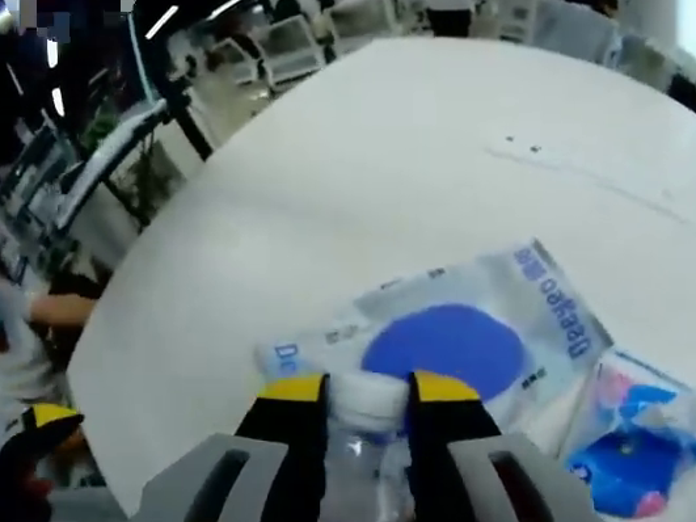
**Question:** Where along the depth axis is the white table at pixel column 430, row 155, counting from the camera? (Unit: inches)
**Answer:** Somewhere near 11.1 inches.

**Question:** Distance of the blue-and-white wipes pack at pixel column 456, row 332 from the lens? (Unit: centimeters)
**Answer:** Roughly 16.2 centimeters from the viewpoint.

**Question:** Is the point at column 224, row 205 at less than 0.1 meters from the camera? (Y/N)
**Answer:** N

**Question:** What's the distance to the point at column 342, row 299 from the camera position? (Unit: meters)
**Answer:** 0.214 meters from the camera.

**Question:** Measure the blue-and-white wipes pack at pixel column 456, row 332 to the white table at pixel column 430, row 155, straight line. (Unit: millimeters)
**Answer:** My estimate is 204 millimeters.

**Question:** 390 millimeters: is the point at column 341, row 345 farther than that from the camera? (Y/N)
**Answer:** N

